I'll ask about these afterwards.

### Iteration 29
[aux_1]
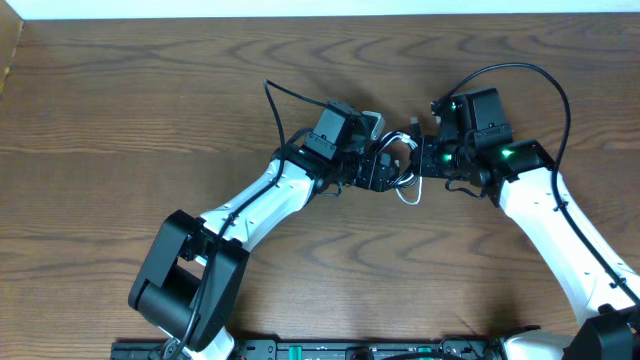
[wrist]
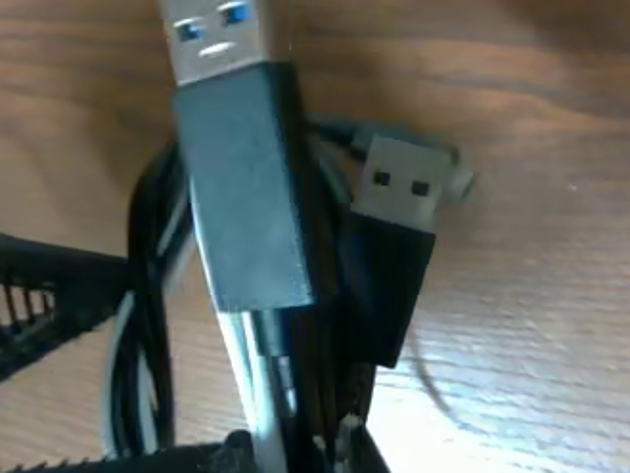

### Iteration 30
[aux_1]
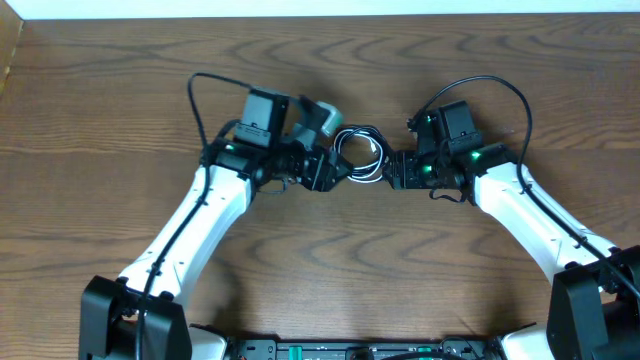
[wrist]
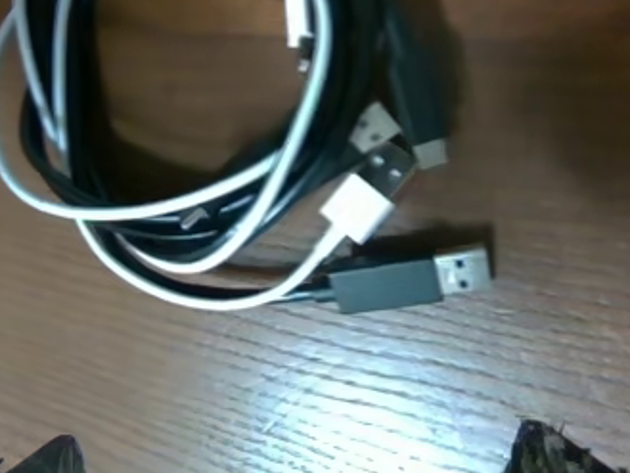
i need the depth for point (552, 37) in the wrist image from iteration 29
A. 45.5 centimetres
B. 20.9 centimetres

B

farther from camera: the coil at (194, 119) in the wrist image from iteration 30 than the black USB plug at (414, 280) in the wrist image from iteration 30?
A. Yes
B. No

A

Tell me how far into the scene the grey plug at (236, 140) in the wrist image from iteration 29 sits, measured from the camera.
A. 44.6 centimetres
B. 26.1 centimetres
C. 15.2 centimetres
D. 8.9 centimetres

D

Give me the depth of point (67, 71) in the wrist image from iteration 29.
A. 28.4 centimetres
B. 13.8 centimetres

A

